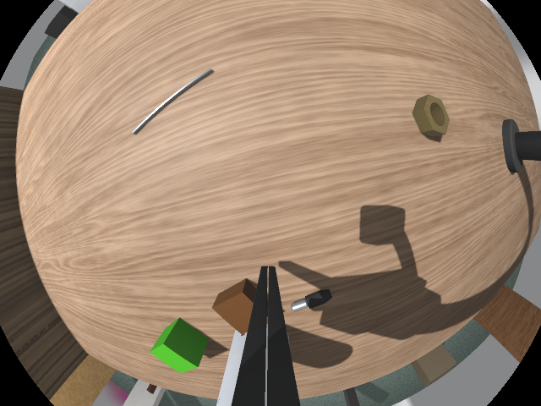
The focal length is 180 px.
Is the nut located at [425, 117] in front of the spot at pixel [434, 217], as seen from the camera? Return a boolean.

true

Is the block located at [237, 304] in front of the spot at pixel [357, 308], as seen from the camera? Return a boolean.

true

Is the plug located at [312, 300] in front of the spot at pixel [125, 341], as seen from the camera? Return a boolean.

true

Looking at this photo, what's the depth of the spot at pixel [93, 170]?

12.9 cm

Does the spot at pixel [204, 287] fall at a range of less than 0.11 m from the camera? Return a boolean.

false

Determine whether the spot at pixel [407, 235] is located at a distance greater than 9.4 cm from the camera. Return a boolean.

true

